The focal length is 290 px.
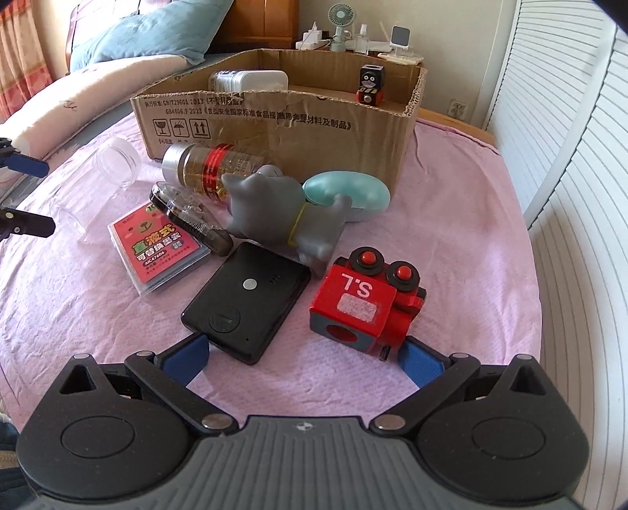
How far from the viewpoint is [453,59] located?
0.847m

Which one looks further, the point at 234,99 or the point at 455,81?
the point at 455,81

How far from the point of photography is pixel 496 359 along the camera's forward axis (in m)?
0.138

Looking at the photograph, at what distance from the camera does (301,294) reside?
16.8 cm

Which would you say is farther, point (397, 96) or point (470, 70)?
point (470, 70)

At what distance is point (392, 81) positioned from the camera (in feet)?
1.059

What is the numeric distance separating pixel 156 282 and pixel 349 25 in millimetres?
1170

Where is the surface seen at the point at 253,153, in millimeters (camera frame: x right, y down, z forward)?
(-39, -90, 212)

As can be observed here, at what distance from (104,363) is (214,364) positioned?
0.232 feet

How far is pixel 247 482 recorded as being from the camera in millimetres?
40

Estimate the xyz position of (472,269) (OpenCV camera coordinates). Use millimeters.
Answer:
(117, 0, 181)

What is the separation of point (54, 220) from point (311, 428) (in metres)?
0.317

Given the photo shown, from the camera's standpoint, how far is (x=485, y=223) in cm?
21.1

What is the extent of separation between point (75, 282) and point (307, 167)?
0.648ft

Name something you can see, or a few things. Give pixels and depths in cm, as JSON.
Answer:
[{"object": "capsule bottle", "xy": [212, 167], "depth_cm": 18.7}, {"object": "red card pack", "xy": [157, 247], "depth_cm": 17.8}, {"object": "penguin toy", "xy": [371, 84], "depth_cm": 29.6}, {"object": "grey animal toy", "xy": [287, 212], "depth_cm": 15.4}, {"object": "red toy train", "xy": [365, 306], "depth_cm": 13.4}, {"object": "white-capped bottle", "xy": [251, 81], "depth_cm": 25.3}]

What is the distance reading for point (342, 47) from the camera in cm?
84.9

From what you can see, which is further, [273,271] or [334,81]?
[334,81]

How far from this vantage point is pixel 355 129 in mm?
170
